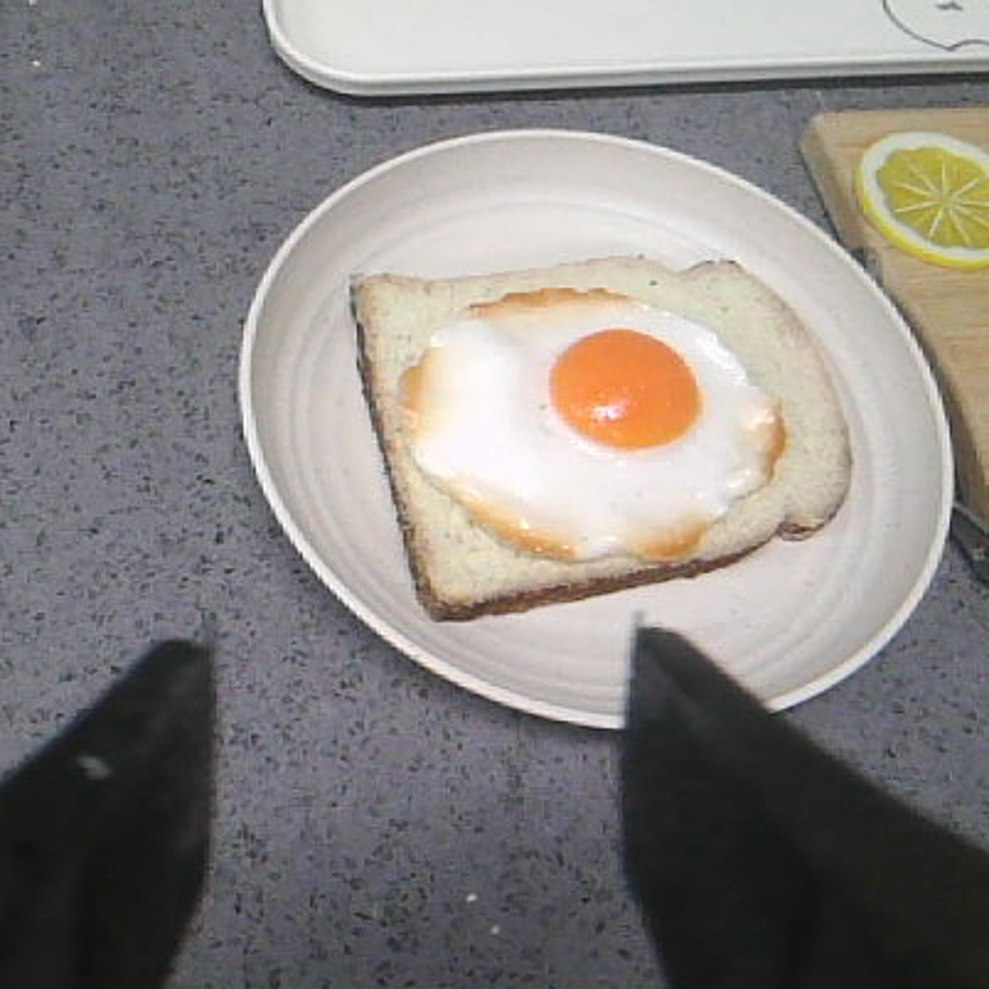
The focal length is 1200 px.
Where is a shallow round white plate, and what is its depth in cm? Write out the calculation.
Location: (795, 613)
Opposite edges: (256, 294), (932, 565)
Size in the image = √((932 - 256)² + (565 - 294)²) = 728 px
Actual size ≈ 19.4 cm
Depth = focal length · actual size / size in the image = 1200 · 19.4 / 728 = 32.0 cm
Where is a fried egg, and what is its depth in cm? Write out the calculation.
Location: (594, 424)
Opposite edges: (473, 306), (703, 536)
Size in the image = √((703 - 473)² + (536 - 306)²) = 325 px
Actual size ≈ 9.0 cm
Depth = focal length · actual size / size in the image = 1200 · 9.0 / 325 = 33.2 cm
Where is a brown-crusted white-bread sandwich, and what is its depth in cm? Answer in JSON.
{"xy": [473, 571], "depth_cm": 30.7}
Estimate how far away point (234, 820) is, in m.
0.284
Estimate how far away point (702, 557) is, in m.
0.319
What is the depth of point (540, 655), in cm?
30.9
